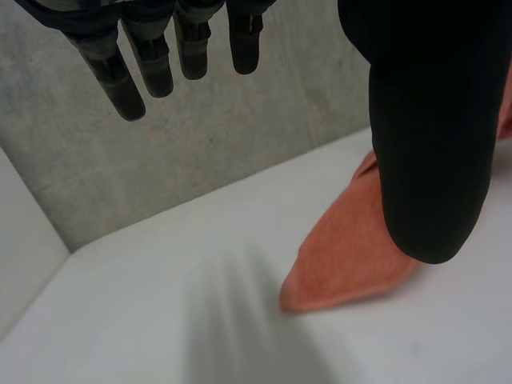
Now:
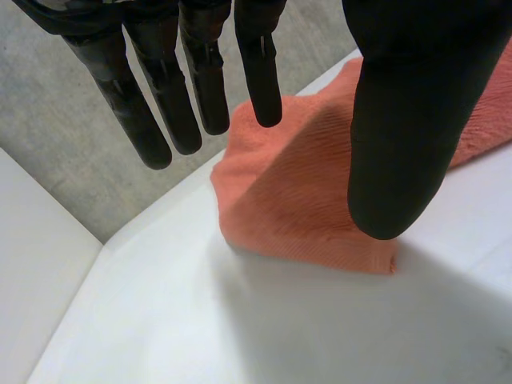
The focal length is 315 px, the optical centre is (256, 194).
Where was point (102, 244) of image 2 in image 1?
[71, 252]
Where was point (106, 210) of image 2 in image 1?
[82, 221]
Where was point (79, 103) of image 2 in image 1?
[84, 122]
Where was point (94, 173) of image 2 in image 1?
[80, 186]
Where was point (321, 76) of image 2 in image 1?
[310, 151]
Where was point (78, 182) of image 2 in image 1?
[63, 191]
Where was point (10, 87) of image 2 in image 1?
[24, 94]
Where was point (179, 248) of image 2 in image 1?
[135, 297]
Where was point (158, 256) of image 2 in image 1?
[115, 297]
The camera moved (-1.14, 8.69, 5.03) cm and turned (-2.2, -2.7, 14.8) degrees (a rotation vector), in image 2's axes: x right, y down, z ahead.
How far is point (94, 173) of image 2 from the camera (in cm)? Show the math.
Same point in image 1: (80, 186)
Lens distortion: small
Corrected for the turn = (80, 186) rotated by (2.2, 2.7, -14.8) degrees = (101, 217)
Disparity in y = 217 - 173 = 44 px
Pixels from centre = 217 - 194 = 23 px
Depth = (focal length * move down - pixels from centre * move ahead) / disparity = (315 * 8.69 - 23 * 5.03) / 44 = (2737.35 - 115.69) / 44 = 2621.66 / 44 = 59.6 cm
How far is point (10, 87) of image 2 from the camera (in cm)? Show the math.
Same point in image 1: (24, 94)
Lens distortion: small
Corrected for the turn = (24, 94) rotated by (2.2, 2.7, -14.8) degrees = (25, 144)
Disparity in y = 144 - 87 = 57 px
Pixels from centre = 144 - 194 = -50 px
Depth = (focal length * move down - pixels from centre * move ahead) / disparity = (315 * 8.69 - (-50) * 5.03) / 57 = (2737.35 - (-251.5)) / 57 = 2988.85 / 57 = 52.4 cm
